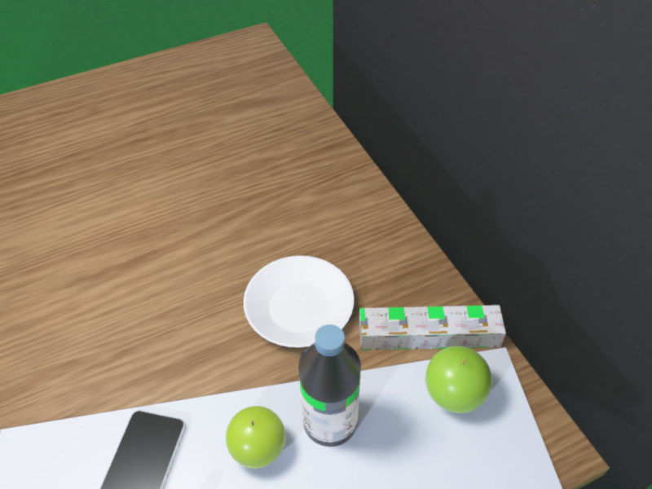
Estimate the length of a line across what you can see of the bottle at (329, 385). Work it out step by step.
Actual size: about 6.4 cm
Endpoints: (300, 385), (359, 385)
Size in pixels = 359 - 300 = 59 px
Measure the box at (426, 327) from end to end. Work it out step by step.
Actual size: about 19.0 cm
Endpoints: (359, 329), (503, 326)
Size in pixels = sqrt((503 - 359)^2 + (329 - 326)^2) = 144 px
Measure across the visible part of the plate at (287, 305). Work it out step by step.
Actual size: about 15.2 cm
Endpoints: (250, 325), (344, 275)
Size in pixels = sqrt((344 - 250)^2 + (325 - 275)^2) = 106 px
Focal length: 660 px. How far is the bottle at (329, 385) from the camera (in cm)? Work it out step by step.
Distance = focal length * actual size / size in pixels = 660 * 6.4 / 59 = 71.6 cm
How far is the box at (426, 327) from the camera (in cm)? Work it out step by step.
Distance = focal length * actual size / size in pixels = 660 * 19.0 / 144 = 87.1 cm
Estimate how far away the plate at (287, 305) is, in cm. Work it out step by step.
Distance = focal length * actual size / size in pixels = 660 * 15.2 / 106 = 94.6 cm
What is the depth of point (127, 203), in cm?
106.5
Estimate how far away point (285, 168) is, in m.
1.113
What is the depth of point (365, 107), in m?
1.482
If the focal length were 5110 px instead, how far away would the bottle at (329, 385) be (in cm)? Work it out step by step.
Distance = focal length * actual size / size in pixels = 5110 * 6.4 / 59 = 554.3 cm
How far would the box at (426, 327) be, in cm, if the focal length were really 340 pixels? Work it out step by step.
Distance = focal length * actual size / size in pixels = 340 * 19.0 / 144 = 44.9 cm
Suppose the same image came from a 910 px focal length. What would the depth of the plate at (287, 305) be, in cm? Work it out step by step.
Distance = focal length * actual size / size in pixels = 910 * 15.2 / 106 = 130.5 cm
